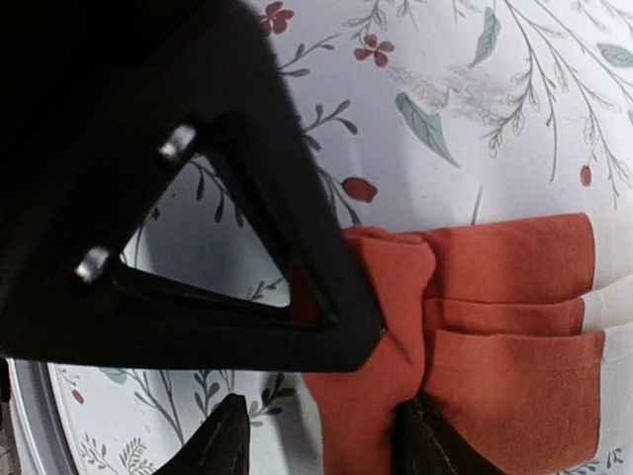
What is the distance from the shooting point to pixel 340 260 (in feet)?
0.229

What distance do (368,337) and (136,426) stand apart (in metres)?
0.109

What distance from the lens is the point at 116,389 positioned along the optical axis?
115mm

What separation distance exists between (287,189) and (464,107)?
82 mm

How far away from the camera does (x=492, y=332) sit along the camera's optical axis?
0.088 m

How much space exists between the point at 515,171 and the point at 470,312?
0.163 feet

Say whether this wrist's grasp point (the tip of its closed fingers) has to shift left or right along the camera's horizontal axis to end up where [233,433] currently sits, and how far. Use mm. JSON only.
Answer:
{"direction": "left", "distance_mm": 24}

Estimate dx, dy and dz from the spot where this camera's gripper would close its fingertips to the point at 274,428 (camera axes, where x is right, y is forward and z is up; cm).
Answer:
(-1.7, 1.0, -1.5)

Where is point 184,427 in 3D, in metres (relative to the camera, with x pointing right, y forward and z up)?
(-0.052, 0.109, -0.074)

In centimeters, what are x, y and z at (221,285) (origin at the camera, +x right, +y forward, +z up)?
(-3.3, 11.1, -1.7)

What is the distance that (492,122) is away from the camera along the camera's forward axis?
0.102 meters

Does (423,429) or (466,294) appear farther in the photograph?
(466,294)

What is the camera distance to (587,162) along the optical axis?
9.4cm

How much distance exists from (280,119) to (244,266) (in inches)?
2.69

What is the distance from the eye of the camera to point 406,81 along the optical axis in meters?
0.108

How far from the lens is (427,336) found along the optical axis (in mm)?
91

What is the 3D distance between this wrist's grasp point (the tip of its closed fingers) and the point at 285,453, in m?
0.029

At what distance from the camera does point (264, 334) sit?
0.061 meters

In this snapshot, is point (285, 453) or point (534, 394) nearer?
point (534, 394)

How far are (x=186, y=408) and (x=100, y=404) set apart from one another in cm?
4.9

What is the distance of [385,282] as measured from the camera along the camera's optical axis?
3.28 inches

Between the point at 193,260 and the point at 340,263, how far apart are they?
2.60 inches

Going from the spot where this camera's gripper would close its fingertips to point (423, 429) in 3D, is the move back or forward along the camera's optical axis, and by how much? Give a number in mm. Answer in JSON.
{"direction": "back", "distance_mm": 24}

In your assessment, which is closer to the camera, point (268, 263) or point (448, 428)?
point (448, 428)

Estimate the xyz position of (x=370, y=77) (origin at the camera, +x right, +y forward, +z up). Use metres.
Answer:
(0.019, 0.110, 0.056)
